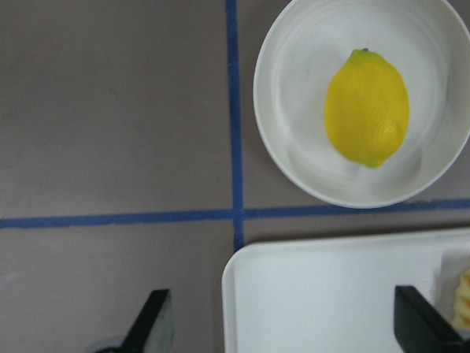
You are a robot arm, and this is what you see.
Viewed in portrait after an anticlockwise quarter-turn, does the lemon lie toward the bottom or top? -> Top.
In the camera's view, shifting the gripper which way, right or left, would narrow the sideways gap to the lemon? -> Right.
